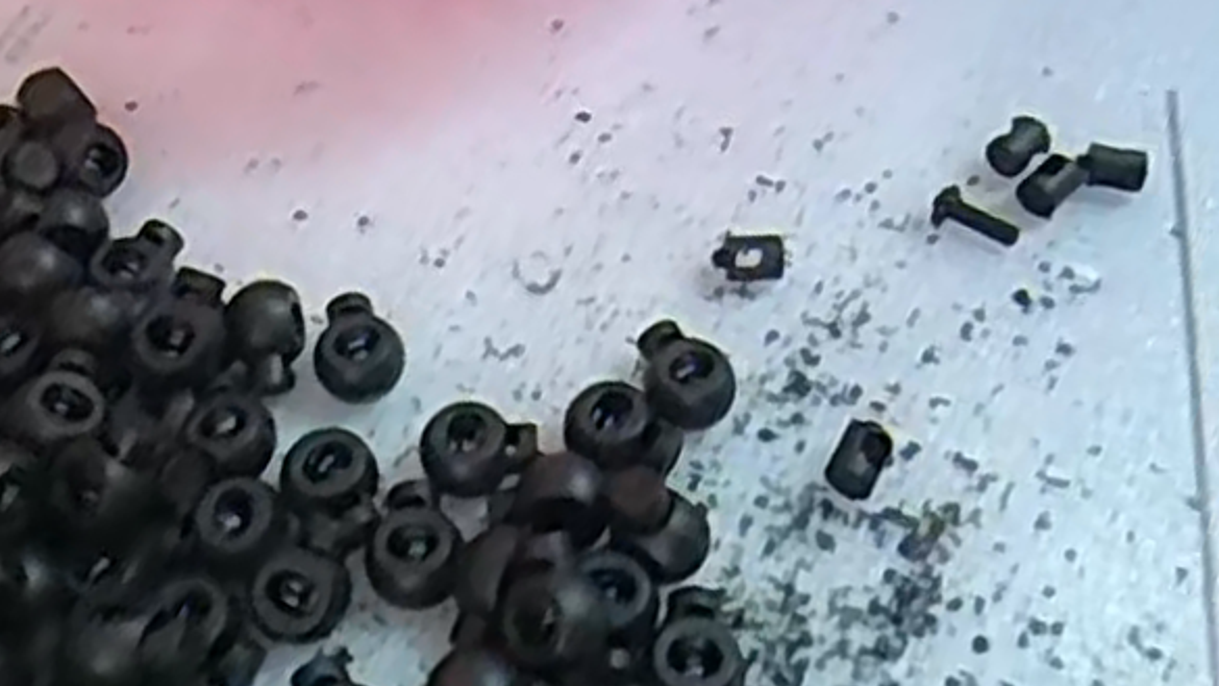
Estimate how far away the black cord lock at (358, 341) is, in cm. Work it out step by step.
Edge pixels: (356, 293), (356, 404)
True size ≈ 2.2 cm
Apparent size = 404 - 293 = 111 px
Focal length ≈ 1420 px
Depth = focal length · true size / apparent size = 1420 · 2.2 / 111 = 28.1 cm
